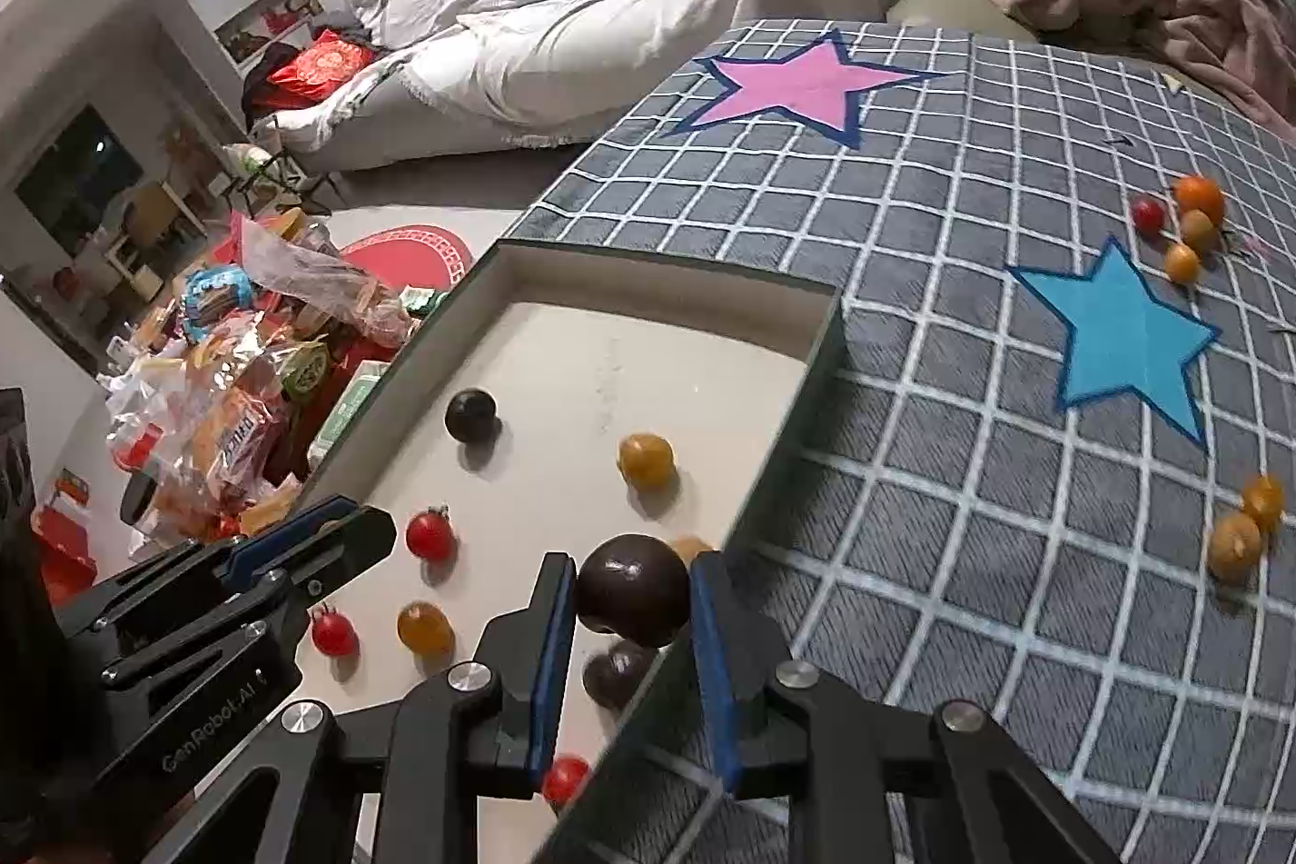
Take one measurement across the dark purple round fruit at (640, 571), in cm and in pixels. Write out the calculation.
Real span ≈ 2.3 cm
Endpoints: (621, 635), (651, 537)
Span in the image = √((651 − 621)² + (635 − 537)²) = 102 px
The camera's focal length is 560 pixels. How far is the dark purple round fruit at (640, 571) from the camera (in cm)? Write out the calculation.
Depth = focal length × real span / span in the image = 560 × 2.3 / 102 = 12.6 cm
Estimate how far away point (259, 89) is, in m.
1.774
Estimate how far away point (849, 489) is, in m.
0.200
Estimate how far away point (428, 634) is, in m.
0.205
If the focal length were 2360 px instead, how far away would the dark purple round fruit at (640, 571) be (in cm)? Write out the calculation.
Depth = focal length × real span / span in the image = 2360 × 2.3 / 102 = 53.2 cm
